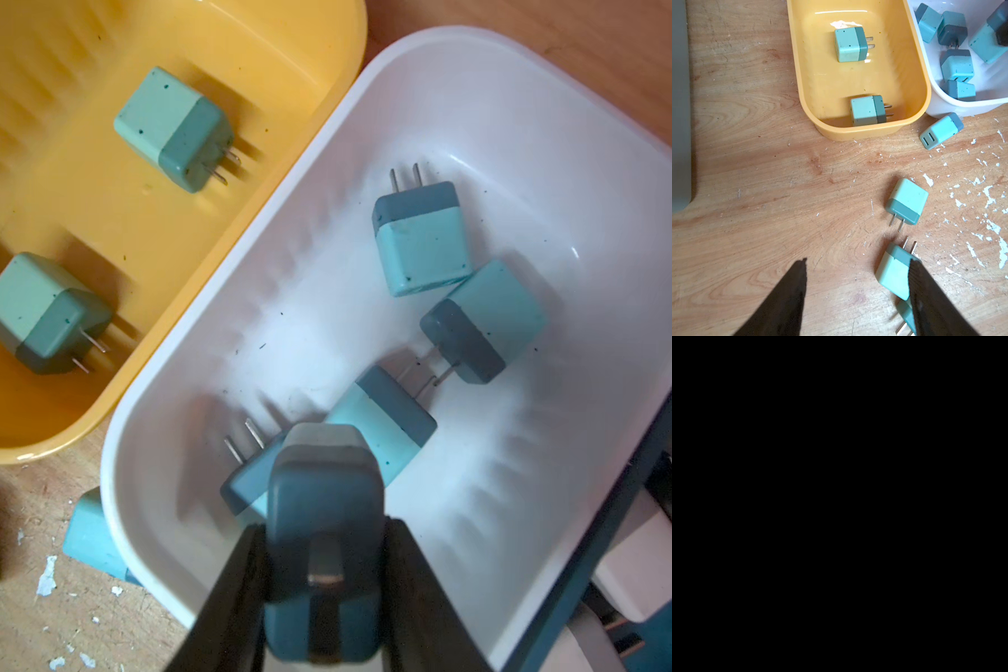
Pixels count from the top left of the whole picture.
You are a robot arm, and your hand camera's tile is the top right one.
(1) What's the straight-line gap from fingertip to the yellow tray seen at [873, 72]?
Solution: 0.285 metres
